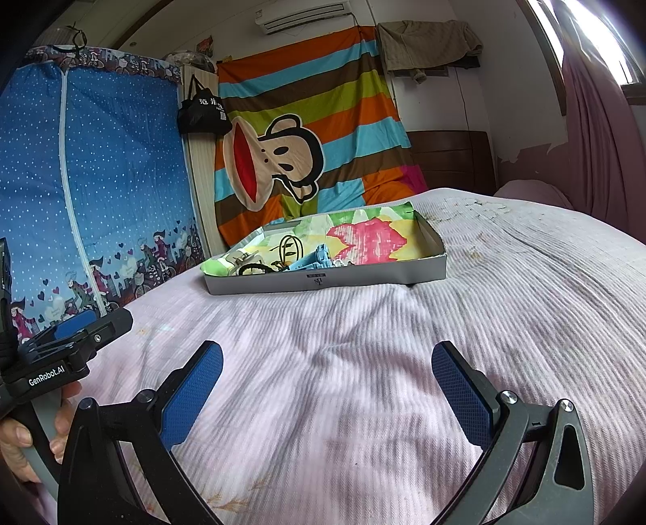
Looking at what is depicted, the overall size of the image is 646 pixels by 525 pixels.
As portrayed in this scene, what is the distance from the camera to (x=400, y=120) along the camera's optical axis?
1.471 m

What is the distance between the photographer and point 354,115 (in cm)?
141.3

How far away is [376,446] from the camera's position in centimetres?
12.4

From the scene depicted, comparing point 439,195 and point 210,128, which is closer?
point 439,195

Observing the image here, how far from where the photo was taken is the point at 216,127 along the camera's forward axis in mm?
1236

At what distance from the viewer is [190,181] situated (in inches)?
48.02

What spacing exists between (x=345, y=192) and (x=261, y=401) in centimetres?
134.9

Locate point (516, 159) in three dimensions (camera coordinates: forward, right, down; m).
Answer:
(1.087, 1.200, -0.708)

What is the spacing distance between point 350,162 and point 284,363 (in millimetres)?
1455

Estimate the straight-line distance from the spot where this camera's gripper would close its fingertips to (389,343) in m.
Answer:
0.088

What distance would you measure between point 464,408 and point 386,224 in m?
0.434

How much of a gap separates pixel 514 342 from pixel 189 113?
1.552 metres

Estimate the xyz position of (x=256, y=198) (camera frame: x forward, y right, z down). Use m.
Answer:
(1.406, -0.411, -0.445)

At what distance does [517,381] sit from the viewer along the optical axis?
118 mm

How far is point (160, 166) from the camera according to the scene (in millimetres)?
940

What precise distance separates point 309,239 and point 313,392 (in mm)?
364

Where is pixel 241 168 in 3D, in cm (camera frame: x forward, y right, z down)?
(143.5, -53.4, -66.8)

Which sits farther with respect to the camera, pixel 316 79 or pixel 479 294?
pixel 316 79

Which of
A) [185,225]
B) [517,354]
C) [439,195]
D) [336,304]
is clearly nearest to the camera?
[517,354]

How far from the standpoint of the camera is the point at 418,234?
426 mm

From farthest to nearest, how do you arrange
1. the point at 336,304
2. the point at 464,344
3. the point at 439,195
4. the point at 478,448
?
the point at 439,195
the point at 336,304
the point at 464,344
the point at 478,448

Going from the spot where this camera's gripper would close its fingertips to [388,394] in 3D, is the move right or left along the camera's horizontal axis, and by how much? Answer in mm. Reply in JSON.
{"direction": "right", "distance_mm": 45}

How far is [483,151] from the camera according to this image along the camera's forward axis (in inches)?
53.18

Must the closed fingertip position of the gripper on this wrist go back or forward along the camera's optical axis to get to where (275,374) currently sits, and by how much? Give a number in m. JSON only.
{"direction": "forward", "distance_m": 0.075}

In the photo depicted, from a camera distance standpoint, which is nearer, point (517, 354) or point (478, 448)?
point (478, 448)

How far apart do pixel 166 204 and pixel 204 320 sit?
1021mm

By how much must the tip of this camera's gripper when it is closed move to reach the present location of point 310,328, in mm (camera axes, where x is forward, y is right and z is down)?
(124, -16, 21)
